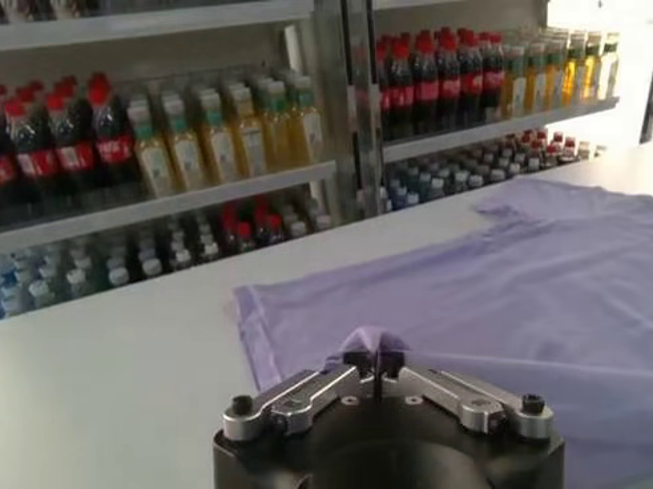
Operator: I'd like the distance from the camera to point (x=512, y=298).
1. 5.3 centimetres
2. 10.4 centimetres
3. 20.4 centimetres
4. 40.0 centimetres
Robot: 4
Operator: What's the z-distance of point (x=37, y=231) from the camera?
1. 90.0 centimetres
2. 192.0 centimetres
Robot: 1
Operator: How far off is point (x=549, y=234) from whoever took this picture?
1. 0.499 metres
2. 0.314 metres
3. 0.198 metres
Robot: 1
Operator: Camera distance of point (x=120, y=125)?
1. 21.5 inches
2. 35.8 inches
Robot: 2
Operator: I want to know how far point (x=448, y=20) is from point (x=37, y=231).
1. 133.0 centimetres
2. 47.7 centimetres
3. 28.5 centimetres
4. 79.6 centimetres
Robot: 1
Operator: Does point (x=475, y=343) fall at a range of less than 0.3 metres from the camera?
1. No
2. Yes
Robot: 1
